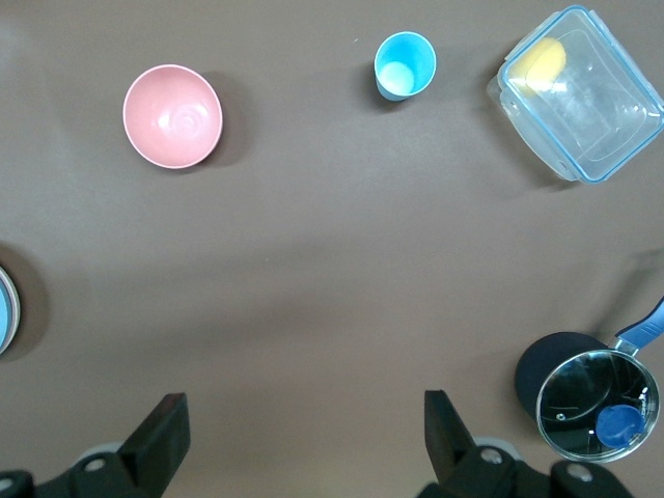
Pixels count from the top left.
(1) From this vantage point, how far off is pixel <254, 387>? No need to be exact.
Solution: 648 millimeters
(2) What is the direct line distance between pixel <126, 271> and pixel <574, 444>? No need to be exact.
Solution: 727 millimeters
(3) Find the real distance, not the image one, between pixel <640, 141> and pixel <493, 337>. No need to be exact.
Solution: 341 millimeters
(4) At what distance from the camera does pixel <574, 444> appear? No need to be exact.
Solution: 587 millimeters
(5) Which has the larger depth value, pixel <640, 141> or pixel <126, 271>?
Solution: Pixel <126, 271>
